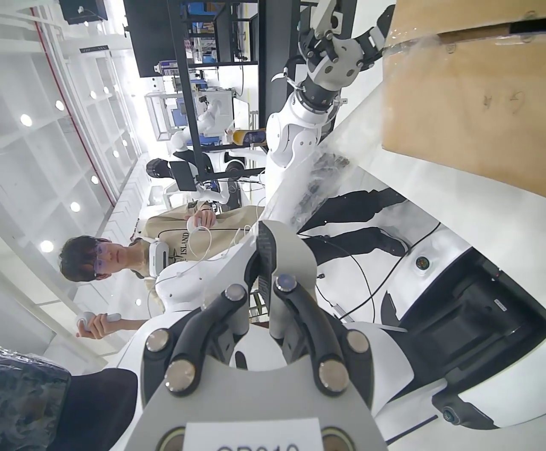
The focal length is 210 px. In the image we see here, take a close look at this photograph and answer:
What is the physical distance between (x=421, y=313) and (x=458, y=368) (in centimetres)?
19.8

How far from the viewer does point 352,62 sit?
274 millimetres

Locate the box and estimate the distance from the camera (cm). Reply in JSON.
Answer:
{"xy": [460, 98], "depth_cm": 19.1}

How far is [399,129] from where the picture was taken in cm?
26.8

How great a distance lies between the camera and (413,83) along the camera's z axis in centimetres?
23.4

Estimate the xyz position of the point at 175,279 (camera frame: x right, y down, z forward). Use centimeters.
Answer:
(-21.2, 12.4, 47.9)

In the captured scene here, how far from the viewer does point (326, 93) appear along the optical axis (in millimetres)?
309

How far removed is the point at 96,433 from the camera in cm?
23.2

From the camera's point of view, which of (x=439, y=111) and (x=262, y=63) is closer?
(x=439, y=111)

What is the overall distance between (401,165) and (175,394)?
1.820 ft

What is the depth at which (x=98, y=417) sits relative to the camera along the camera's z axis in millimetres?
244

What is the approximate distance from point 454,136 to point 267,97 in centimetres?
88.0

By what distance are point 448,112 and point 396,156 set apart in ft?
0.920

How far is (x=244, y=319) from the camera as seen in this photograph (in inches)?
3.25

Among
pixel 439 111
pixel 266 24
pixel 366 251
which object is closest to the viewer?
pixel 439 111

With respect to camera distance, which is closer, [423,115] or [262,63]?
[423,115]

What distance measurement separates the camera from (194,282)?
0.470 m

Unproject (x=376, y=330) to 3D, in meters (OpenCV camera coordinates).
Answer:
(0.302, 0.282, 0.555)
